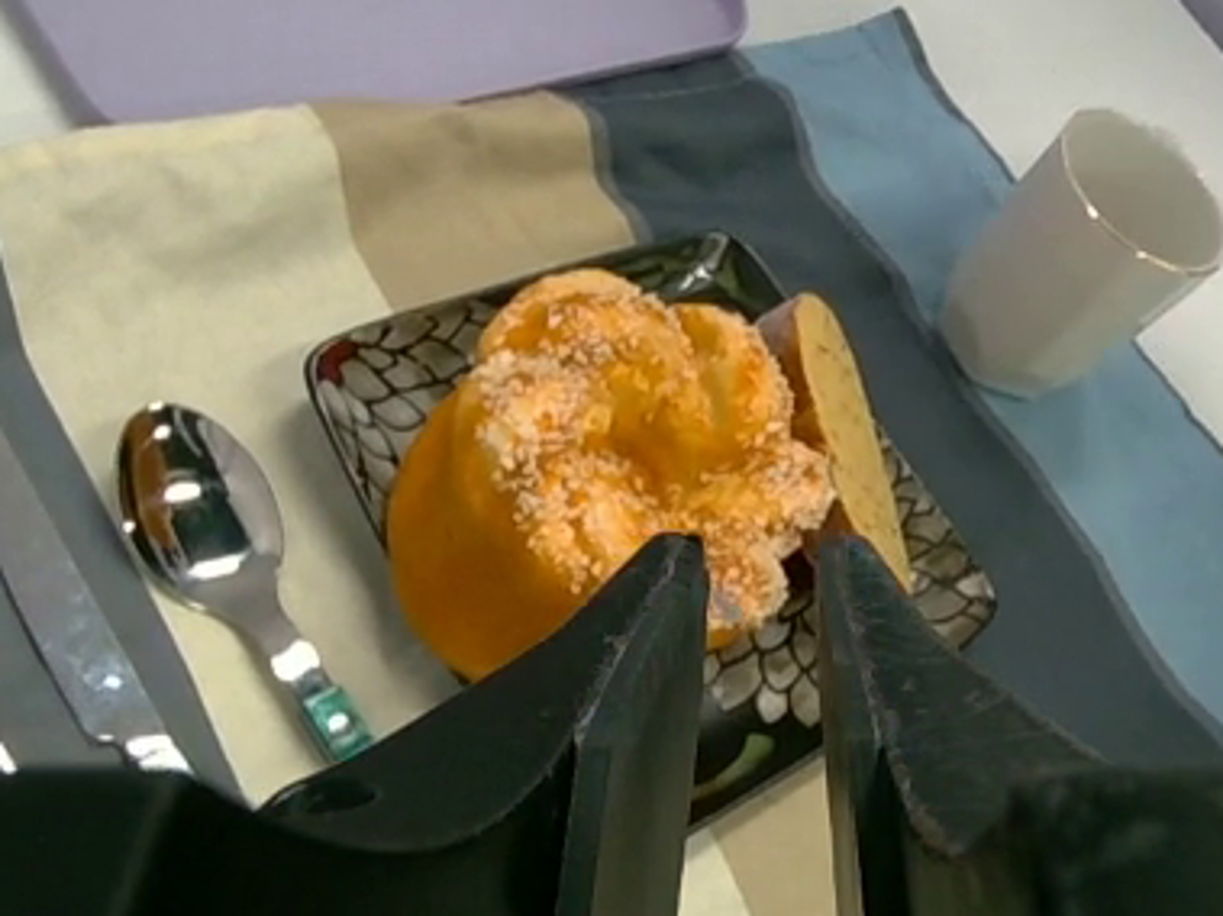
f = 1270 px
Operator: If the aim is to nudge the larger orange food at (617,417) so it ends up further from the white mug at (1105,237), should the gripper contact the larger orange food at (617,417) on its left or right side from the camera's perspective?
a) right
b) left
Robot: a
Operator: Picture this frame reflected across its vertical center line. On which side of the white mug at (1105,237), left or right, does the larger orange food at (617,417) land?
a) right
b) left
Robot: a
